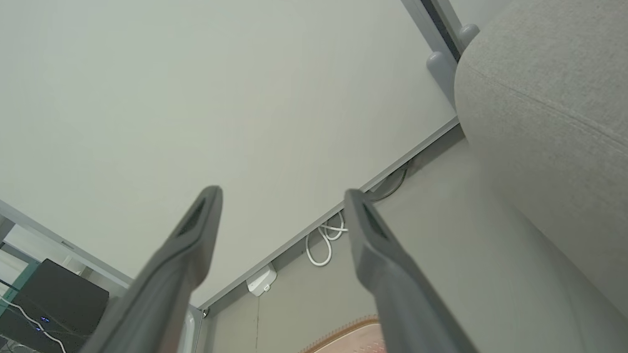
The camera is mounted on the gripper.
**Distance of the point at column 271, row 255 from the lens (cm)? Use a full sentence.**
The camera is separated from the point at column 271, row 255 by 86.1 centimeters.

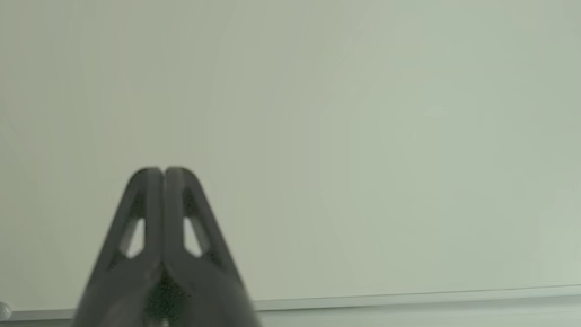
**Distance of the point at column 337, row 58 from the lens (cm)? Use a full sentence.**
The camera is separated from the point at column 337, row 58 by 69.1 centimeters.

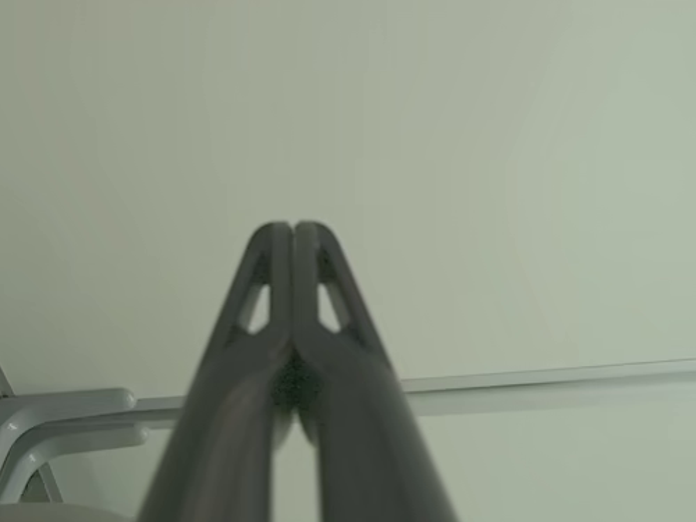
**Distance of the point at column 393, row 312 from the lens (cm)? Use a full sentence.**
The camera is separated from the point at column 393, row 312 by 84.1 centimeters.

